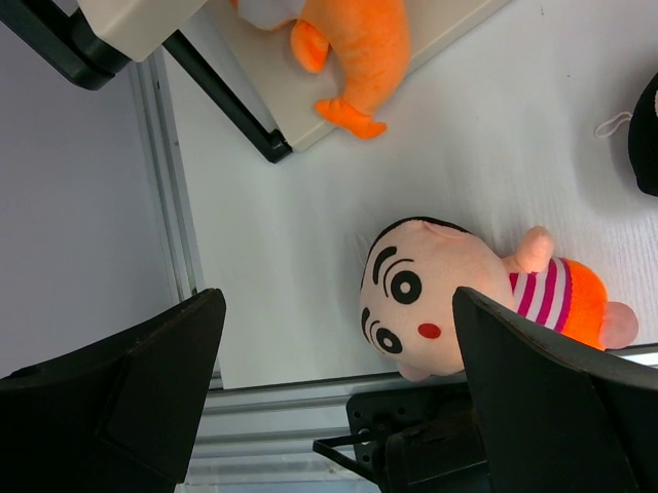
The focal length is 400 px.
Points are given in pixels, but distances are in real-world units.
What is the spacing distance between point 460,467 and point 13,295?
344mm

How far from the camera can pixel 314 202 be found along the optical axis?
1.234 feet

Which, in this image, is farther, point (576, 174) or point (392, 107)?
point (392, 107)

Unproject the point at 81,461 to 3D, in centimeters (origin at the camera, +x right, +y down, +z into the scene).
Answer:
(-4.5, 3.8, 7.0)

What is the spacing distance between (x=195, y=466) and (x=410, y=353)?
0.290 metres

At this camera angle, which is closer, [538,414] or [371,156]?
[538,414]

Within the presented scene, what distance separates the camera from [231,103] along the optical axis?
329 millimetres

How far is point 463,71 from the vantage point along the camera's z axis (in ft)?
1.104

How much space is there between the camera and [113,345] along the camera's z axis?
0.092 m

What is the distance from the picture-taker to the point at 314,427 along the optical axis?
15.11 inches

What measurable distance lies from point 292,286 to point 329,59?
0.670ft

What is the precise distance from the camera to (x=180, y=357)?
0.110 metres

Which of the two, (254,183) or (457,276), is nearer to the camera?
(457,276)

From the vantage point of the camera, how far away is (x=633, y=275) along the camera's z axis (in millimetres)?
308

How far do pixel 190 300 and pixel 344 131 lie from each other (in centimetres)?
27.2

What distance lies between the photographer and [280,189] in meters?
0.385

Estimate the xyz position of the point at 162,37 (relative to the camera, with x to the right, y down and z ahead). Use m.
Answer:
(-0.071, -0.087, 0.166)
